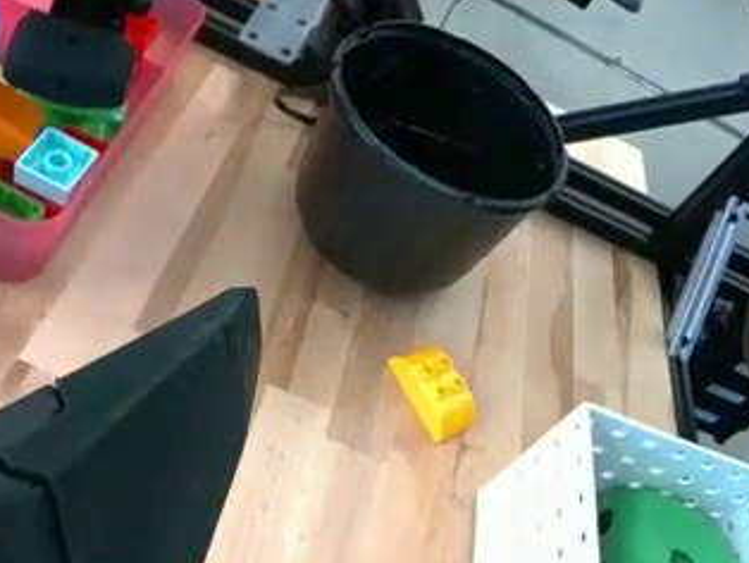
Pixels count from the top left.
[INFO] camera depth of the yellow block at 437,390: 50.2 cm
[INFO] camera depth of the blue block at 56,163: 43.5 cm
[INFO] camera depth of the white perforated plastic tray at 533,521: 40.9 cm
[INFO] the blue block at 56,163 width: 3.4 cm
